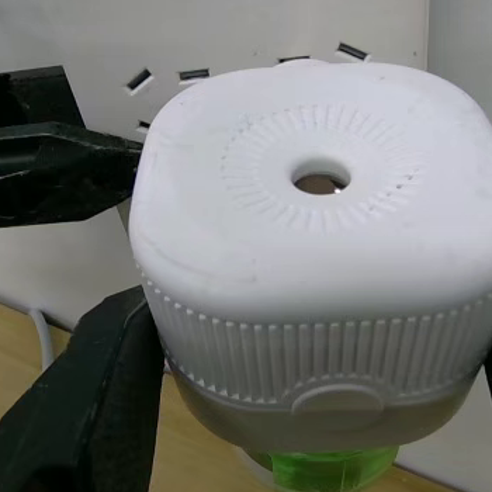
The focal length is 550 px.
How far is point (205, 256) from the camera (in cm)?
6.9
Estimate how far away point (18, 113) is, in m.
0.180
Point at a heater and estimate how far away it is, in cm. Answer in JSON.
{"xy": [321, 238], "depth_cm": 7.0}
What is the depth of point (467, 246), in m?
0.069
